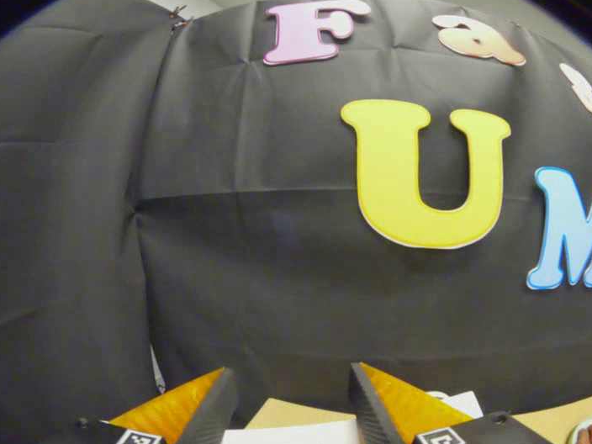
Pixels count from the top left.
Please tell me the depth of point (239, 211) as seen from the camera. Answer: 58.6 cm
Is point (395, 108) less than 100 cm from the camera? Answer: yes
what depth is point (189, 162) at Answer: 63.1 cm
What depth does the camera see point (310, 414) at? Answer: 49.1 cm
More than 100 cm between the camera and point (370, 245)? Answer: no
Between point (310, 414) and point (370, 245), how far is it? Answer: 48.3 cm
